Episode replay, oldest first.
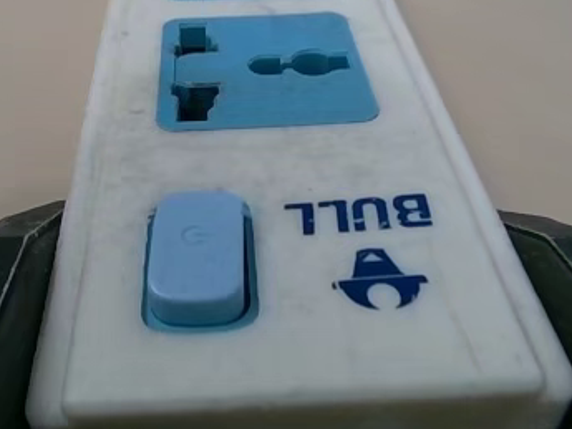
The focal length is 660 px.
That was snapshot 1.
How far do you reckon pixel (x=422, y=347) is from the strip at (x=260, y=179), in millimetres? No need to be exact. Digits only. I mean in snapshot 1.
27

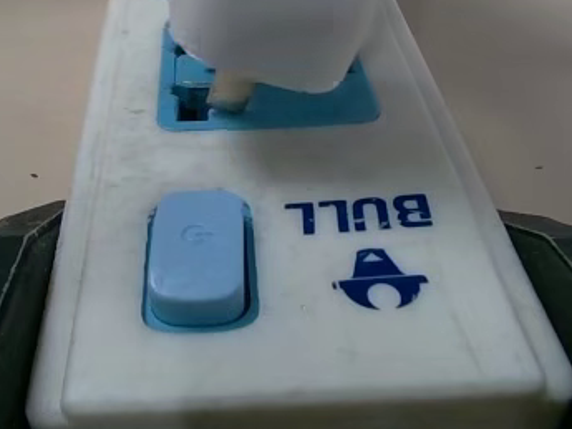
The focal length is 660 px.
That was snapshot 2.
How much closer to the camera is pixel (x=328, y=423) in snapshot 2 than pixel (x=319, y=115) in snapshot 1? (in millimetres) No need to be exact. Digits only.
23

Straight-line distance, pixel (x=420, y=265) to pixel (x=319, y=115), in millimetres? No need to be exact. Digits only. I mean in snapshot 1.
27

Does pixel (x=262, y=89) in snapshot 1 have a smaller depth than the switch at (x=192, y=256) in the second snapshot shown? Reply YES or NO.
NO

